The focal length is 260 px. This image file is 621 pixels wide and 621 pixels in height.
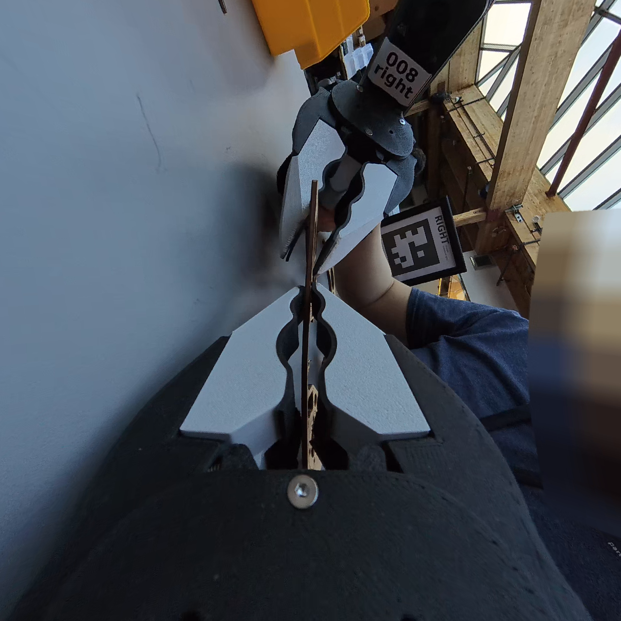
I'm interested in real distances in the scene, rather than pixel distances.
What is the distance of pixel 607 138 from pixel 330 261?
6.269 meters

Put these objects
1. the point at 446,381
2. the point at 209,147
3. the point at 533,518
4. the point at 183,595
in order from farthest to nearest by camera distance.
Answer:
the point at 446,381, the point at 533,518, the point at 209,147, the point at 183,595

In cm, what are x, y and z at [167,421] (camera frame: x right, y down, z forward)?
(-3.7, 2.9, 6.7)

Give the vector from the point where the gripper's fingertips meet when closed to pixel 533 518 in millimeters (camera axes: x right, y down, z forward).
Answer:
(202, 202, 82)

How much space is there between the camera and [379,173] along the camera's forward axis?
0.181 metres

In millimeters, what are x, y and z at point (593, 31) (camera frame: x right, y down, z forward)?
(4213, -4146, 3872)

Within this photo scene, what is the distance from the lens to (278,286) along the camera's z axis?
19.1cm

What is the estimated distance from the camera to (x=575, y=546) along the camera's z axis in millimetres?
218

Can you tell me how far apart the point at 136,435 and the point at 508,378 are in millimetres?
402

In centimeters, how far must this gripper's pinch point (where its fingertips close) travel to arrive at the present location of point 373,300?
29.8

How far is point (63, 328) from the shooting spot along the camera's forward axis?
63 mm

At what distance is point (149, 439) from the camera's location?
0.063 m

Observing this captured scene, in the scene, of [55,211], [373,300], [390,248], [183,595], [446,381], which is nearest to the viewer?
[183,595]

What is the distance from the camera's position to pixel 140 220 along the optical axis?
89mm

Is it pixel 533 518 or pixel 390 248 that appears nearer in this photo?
pixel 533 518

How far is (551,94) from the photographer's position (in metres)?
3.322

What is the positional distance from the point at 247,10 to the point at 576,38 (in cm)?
484.1

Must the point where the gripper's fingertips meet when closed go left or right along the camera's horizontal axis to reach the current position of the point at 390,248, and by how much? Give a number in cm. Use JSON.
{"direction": "right", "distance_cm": 27.3}

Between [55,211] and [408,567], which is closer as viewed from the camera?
[408,567]

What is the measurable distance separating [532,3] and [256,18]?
456.1 centimetres

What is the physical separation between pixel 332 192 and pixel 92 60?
0.167 metres

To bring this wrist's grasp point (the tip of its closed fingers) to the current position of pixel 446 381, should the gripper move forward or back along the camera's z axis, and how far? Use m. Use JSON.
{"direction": "forward", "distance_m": 0.188}

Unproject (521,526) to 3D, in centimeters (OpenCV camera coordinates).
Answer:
(3.9, 4.0, 4.9)

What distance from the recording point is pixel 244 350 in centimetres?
9.0

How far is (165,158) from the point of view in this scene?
0.106m

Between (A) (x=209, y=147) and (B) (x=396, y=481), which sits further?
(A) (x=209, y=147)

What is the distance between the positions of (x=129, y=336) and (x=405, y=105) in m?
0.243
